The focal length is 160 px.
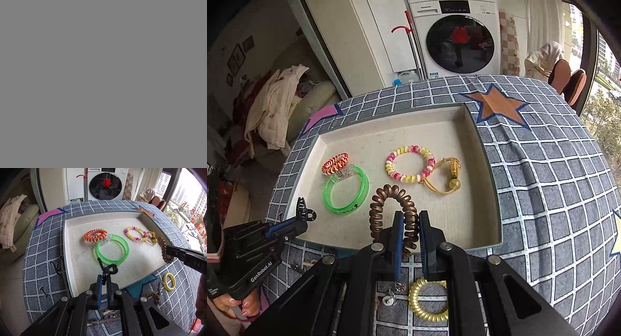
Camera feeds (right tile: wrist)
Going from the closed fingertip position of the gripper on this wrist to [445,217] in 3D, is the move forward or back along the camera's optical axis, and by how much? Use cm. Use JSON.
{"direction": "forward", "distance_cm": 4.4}

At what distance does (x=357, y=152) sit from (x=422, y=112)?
0.129 metres

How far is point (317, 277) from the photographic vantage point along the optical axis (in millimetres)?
51

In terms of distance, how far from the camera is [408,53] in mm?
938

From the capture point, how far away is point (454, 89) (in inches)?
12.28

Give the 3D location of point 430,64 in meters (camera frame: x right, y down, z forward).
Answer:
(0.157, -0.839, 0.961)

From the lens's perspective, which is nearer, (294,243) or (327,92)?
(294,243)

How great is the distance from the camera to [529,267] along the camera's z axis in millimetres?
112

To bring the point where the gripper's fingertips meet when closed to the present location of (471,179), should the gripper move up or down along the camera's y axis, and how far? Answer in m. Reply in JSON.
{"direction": "up", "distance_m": 0.032}

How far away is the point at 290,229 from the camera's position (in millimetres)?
144

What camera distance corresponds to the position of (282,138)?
0.753m

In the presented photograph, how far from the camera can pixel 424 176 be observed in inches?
7.63

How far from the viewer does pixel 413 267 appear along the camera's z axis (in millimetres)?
153

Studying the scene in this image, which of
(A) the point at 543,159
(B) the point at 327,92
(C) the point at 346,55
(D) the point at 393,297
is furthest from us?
(B) the point at 327,92

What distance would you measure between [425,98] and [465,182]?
217 mm

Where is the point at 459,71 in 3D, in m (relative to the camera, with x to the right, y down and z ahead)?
(0.380, -0.803, 0.971)

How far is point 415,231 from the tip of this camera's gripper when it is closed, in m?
0.017

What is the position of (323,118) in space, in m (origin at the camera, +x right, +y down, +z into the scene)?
(-0.253, -0.171, 0.398)

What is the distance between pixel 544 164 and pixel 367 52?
3.272 feet

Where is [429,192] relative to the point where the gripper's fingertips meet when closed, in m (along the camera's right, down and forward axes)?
(0.024, -0.017, 0.064)

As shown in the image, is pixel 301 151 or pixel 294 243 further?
pixel 301 151

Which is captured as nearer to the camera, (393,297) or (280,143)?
(393,297)

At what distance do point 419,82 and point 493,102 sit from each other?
0.199 m

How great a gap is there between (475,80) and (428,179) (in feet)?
0.983

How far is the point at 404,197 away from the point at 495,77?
1.297 feet

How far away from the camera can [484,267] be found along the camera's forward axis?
0.061 metres

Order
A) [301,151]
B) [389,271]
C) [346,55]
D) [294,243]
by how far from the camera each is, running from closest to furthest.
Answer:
[389,271] → [294,243] → [301,151] → [346,55]
